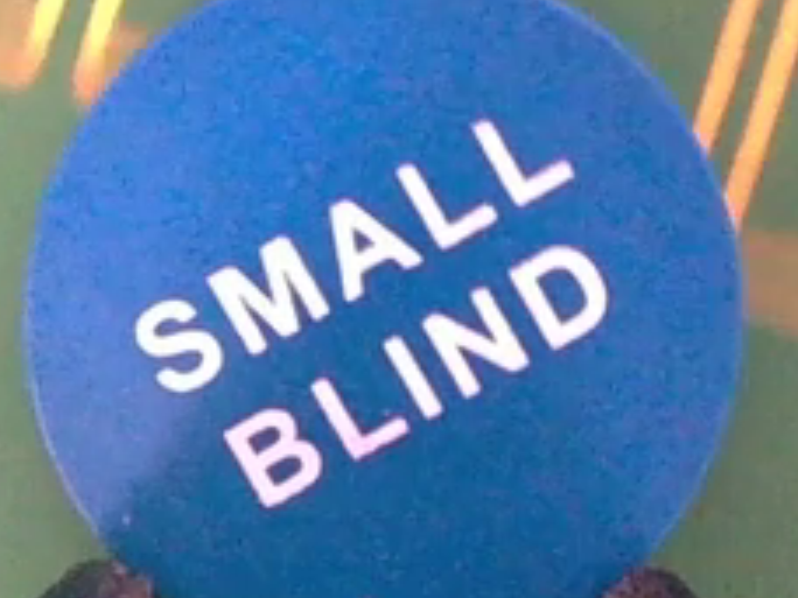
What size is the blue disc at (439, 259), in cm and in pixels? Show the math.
Physical size ≈ 4.5 cm
Endpoints: (134, 565), (636, 63)
Size in the image = √((636 - 134)² + (565 - 63)²) = 710 px
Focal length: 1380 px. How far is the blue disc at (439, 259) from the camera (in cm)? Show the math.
Depth = focal length · physical size / size in the image = 1380 · 4.5 / 710 = 8.7 cm
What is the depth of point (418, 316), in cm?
8.6
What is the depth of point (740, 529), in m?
0.095
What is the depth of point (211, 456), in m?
0.087
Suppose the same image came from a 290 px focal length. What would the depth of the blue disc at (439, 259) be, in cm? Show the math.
Depth = focal length · physical size / size in the image = 290 · 4.5 / 710 = 1.8 cm
